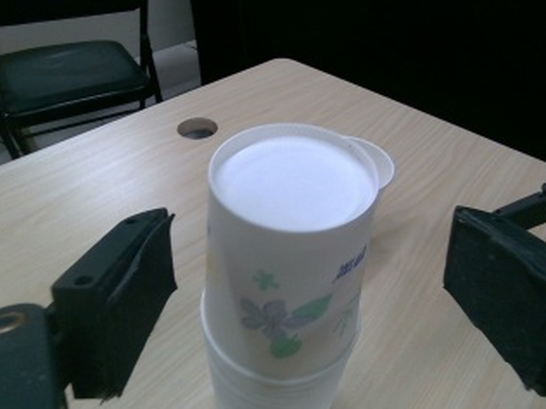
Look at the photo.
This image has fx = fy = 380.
<question>How far is the spot at (177, 363) from me, looking through this camera?
[A] 251 millimetres
[B] 457 millimetres</question>
<answer>A</answer>
<question>ok so the spot at (408, 282) and the spot at (66, 26), which one is further away from the camera in this shot
[A] the spot at (408, 282)
[B] the spot at (66, 26)</question>
<answer>B</answer>
<question>the depth at the spot at (66, 214)?
[A] 679 millimetres
[B] 176 millimetres
[C] 346 millimetres</question>
<answer>C</answer>
<question>From the camera, how far is the spot at (16, 104)?
[A] 533 millimetres
[B] 941 millimetres</question>
<answer>B</answer>
<question>in the picture how much farther away the spot at (88, 35) is than the spot at (260, 80)
[A] 414 millimetres
[B] 216 millimetres
[C] 794 millimetres</question>
<answer>C</answer>
<question>how far is the spot at (177, 363) from the spot at (66, 26) in real life
[A] 4066 millimetres
[B] 1432 millimetres
[C] 2413 millimetres</question>
<answer>B</answer>
<question>For the log: distance between the spot at (16, 104) and the spot at (66, 214)?
[A] 795 millimetres
[B] 1441 millimetres
[C] 438 millimetres</question>
<answer>A</answer>
<question>Between the spot at (88, 35) and the spot at (408, 282), what's the distance?
[A] 14530 millimetres
[B] 1478 millimetres
[C] 3166 millimetres
[D] 6783 millimetres</question>
<answer>B</answer>
